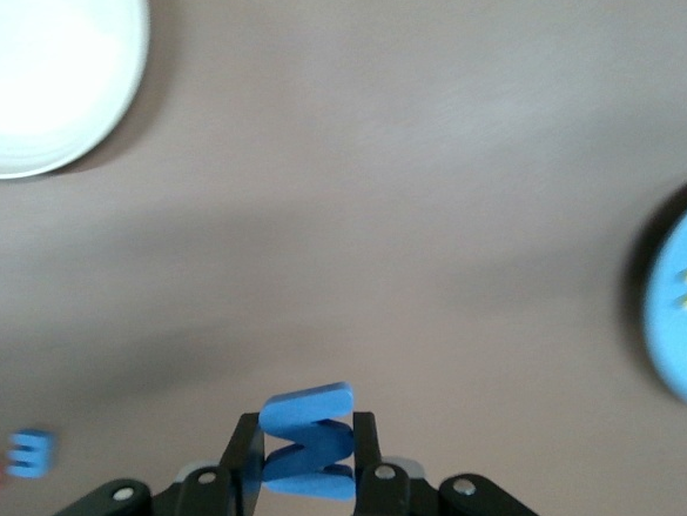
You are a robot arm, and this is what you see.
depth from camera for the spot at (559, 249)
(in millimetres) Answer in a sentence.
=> The spot at (559, 249) sits 340 mm from the camera.
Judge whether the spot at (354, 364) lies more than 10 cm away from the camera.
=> yes
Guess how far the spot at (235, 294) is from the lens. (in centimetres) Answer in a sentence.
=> The spot at (235, 294) lies at roughly 33.4 cm from the camera.
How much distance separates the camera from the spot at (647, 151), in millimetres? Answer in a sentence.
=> Along the camera's viewing axis, the spot at (647, 151) is 330 mm out.
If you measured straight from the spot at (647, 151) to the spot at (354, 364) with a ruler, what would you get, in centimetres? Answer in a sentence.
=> The spot at (354, 364) lies at a distance from the spot at (647, 151) of about 26.5 cm.
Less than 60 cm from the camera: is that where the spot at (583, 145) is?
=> yes
